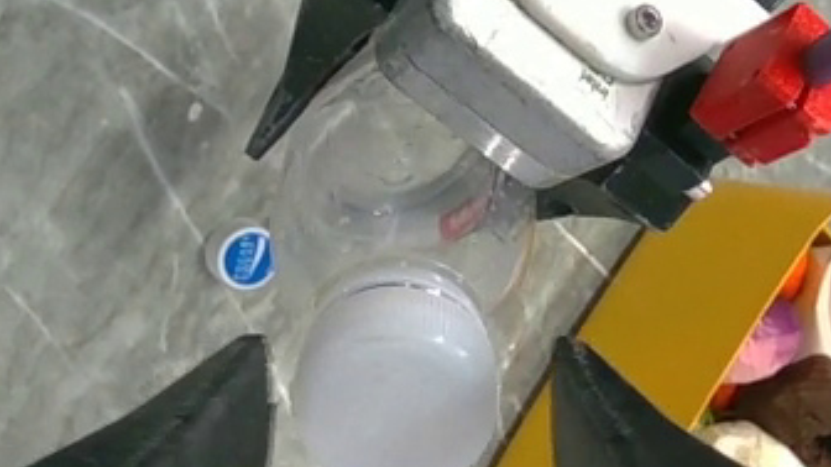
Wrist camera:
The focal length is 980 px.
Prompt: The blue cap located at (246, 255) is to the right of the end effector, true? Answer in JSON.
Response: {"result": false}

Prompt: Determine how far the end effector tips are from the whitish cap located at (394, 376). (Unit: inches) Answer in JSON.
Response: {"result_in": 0.1}

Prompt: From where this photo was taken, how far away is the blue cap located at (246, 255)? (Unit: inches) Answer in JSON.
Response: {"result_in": 17.1}

